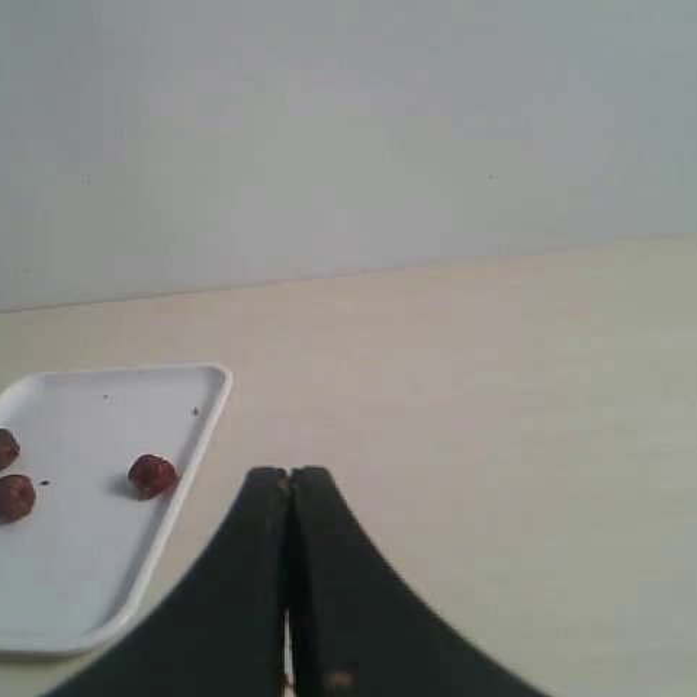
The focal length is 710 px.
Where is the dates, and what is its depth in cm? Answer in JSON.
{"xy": [13, 498], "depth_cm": 43.8}
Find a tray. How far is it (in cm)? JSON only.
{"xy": [73, 574], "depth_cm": 39.5}
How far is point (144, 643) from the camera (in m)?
0.069
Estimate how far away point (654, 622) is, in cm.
31.4
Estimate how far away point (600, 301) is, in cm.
57.0
